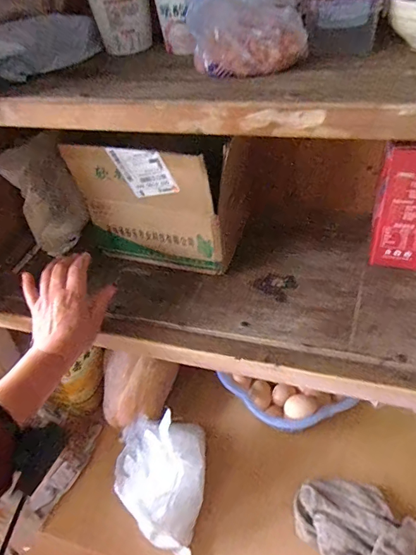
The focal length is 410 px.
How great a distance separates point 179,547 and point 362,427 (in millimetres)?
367

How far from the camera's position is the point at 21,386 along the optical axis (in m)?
0.460

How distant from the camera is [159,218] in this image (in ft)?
1.962

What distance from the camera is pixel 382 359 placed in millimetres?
489

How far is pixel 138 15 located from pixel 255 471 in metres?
0.743

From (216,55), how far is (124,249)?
0.331 meters

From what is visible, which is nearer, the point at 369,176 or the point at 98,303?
the point at 98,303

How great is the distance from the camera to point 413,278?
1.967 feet

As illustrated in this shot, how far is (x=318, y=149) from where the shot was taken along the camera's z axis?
0.700m

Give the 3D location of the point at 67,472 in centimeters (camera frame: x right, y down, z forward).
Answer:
(-23.8, 32.7, 72.9)

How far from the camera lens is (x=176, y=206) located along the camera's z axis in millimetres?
565

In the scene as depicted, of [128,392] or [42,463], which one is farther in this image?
[128,392]

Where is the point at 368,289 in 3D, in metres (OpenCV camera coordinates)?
(0.231, 0.015, 0.588)

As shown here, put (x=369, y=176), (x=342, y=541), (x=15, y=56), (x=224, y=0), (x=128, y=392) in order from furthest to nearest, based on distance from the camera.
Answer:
(x=128, y=392)
(x=369, y=176)
(x=342, y=541)
(x=15, y=56)
(x=224, y=0)

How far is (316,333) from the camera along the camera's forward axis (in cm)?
52.8

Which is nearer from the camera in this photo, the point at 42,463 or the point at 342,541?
the point at 42,463

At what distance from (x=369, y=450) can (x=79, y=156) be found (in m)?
0.687

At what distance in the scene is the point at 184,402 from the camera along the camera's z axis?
79.8 centimetres

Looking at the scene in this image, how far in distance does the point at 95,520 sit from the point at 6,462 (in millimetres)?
346

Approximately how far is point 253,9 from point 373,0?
13.5 cm

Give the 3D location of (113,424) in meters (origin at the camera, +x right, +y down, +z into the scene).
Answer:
(-0.170, 0.261, 0.762)

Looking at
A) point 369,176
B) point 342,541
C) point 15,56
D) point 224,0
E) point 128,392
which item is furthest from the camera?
point 128,392

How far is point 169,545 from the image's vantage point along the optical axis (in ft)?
2.092
